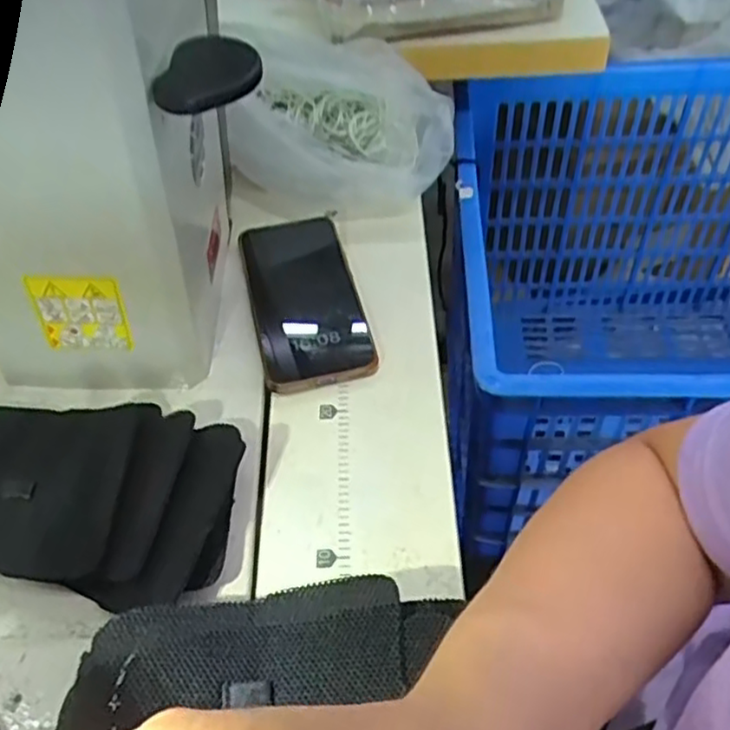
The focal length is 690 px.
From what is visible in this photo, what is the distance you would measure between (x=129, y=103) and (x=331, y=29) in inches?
15.86

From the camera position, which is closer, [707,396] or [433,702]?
[433,702]

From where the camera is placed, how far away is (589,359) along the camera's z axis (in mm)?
1000

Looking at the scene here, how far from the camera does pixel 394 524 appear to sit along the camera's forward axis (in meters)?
0.39

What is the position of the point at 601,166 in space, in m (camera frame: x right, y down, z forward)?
(0.365, -0.306, 1.072)

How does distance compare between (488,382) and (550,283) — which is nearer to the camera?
(488,382)

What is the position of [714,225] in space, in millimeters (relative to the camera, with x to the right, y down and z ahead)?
(463, -184, 920)

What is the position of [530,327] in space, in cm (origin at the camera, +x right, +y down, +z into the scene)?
(24.9, -5.7, 104.7)

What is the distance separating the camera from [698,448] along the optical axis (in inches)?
11.52

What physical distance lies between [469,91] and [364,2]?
0.17m

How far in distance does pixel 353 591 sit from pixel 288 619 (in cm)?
3.2

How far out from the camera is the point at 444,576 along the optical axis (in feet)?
1.23

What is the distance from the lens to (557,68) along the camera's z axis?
2.336ft

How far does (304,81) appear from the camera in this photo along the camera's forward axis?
572 millimetres

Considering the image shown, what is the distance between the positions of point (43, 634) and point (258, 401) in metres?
0.17

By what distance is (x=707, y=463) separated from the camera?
0.28 metres

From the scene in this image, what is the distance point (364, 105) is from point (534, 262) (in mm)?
477

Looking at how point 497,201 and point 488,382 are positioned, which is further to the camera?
point 497,201

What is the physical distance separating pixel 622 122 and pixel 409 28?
0.35m

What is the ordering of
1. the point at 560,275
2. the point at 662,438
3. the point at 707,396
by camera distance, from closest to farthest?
the point at 662,438
the point at 707,396
the point at 560,275

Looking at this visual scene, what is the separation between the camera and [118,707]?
0.28 m

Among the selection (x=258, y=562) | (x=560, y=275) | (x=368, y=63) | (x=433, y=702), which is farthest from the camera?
(x=560, y=275)

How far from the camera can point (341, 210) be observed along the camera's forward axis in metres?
0.55
